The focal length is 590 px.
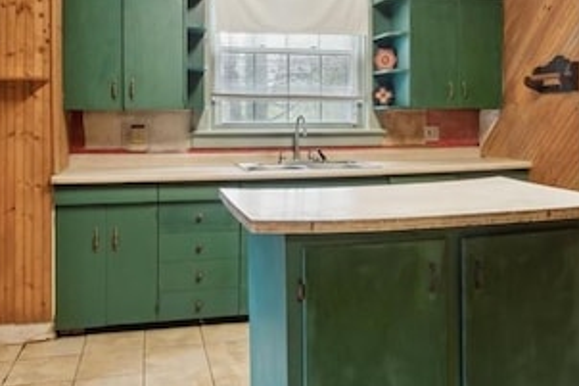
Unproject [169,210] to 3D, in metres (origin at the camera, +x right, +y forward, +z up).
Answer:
(-0.72, 3.66, -0.09)

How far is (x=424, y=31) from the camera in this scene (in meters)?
4.18

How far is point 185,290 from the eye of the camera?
3.76m

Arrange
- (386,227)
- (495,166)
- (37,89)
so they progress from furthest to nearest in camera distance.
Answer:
(495,166) → (37,89) → (386,227)

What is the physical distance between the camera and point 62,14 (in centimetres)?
360

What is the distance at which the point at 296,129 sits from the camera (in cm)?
431

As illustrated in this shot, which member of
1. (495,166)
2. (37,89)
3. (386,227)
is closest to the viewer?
(386,227)

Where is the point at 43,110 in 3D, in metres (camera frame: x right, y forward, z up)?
(-1.42, 3.45, 0.49)

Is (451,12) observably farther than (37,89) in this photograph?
Yes

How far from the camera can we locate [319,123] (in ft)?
14.7

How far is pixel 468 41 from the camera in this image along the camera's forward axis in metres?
4.28

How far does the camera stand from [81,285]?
3627mm

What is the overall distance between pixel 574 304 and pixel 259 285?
3.63ft

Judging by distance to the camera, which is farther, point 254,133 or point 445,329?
point 254,133

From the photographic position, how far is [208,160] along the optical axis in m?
4.27

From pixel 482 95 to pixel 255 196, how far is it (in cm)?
277

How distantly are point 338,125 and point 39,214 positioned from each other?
2.17 m

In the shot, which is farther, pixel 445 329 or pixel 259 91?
pixel 259 91

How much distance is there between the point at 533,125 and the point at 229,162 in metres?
2.17

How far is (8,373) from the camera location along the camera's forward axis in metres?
3.18

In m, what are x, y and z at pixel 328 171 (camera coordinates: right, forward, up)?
(0.26, 3.80, 0.15)

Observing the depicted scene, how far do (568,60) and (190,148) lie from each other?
2612mm

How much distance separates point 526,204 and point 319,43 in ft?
9.01
